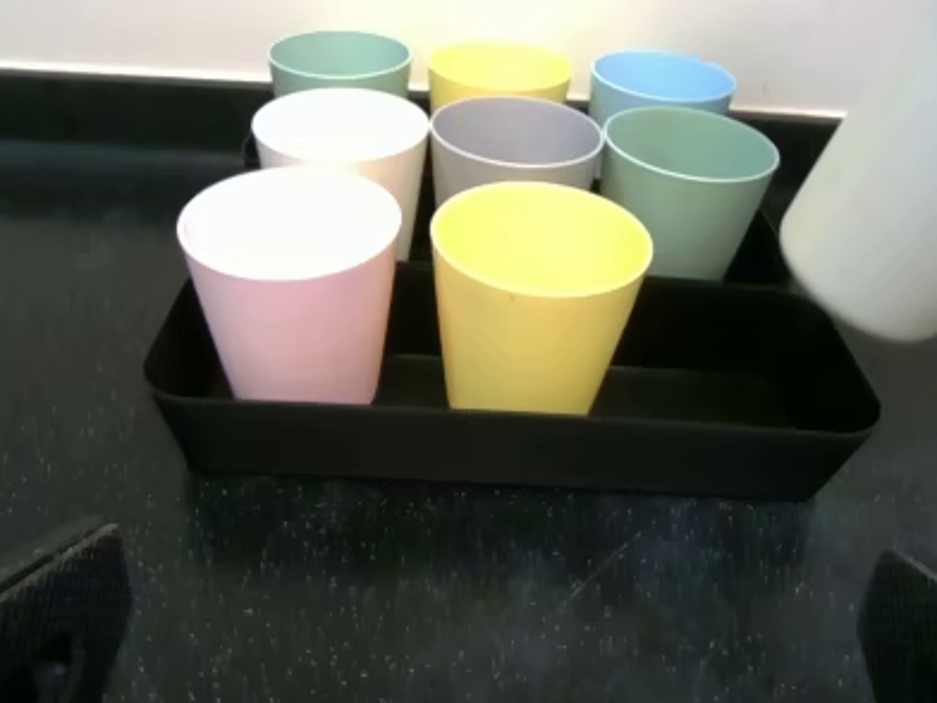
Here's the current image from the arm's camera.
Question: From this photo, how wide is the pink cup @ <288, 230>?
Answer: around 64 mm

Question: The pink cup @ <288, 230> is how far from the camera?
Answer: around 288 mm

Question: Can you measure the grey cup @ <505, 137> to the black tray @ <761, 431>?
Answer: around 184 mm

